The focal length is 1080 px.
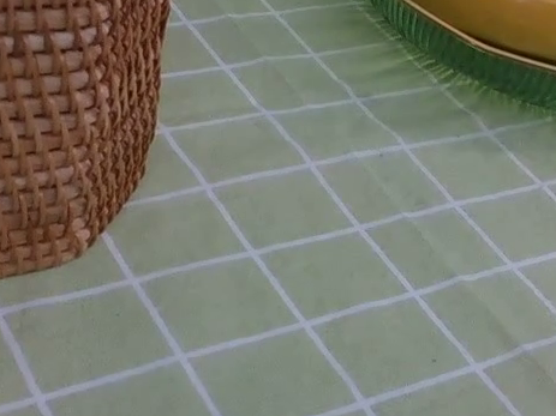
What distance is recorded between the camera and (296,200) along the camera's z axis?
441 mm

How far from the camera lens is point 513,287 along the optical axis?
0.426 meters

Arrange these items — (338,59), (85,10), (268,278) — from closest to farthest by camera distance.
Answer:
1. (85,10)
2. (268,278)
3. (338,59)

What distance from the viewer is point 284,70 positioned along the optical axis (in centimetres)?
52.3

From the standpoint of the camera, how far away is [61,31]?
31.3cm

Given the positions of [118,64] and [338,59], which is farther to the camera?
[338,59]

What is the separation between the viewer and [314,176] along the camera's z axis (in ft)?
1.501

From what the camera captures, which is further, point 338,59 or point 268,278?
point 338,59

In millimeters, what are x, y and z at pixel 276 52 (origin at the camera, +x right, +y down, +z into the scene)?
(-1, -76, 534)

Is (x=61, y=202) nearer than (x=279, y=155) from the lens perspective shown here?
Yes

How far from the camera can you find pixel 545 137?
0.520m

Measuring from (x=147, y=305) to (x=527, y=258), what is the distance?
0.536 feet

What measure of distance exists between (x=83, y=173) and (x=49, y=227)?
23 millimetres

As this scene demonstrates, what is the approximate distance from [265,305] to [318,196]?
7.6 cm

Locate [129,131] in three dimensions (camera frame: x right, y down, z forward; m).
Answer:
(-0.051, -0.026, 0.375)

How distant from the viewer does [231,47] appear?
0.530 meters

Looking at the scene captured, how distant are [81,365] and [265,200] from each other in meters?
0.121

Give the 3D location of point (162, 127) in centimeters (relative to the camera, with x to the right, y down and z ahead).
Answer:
(-4.9, -3.4, 46.3)

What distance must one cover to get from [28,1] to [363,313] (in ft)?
0.542

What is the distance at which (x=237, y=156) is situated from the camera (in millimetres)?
457

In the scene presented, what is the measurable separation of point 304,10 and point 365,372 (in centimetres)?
26.0

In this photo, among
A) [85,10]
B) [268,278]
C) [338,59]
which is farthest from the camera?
[338,59]

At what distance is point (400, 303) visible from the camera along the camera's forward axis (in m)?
0.401
